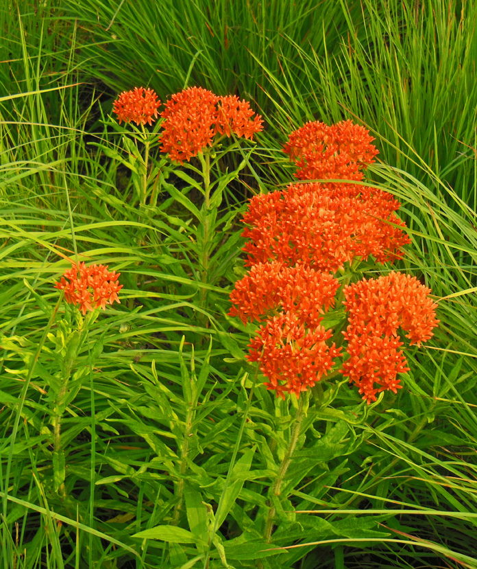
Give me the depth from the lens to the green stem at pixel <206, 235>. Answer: From the viewpoint of this photo, the green stem at pixel <206, 235> is 864 millimeters away.
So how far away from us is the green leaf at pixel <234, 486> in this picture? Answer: The distance from the camera to the green leaf at pixel <234, 486> is 621 millimeters.
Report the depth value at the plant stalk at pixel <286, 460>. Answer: The plant stalk at pixel <286, 460> appears at a camera distance of 664 millimeters.
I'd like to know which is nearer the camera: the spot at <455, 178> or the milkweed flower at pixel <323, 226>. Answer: From the camera's viewpoint, the closer of the spot at <455, 178> and the milkweed flower at pixel <323, 226> is the milkweed flower at pixel <323, 226>.
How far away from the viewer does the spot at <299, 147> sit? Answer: The camera's distance to the spot at <299, 147> comes out to 877 millimeters.
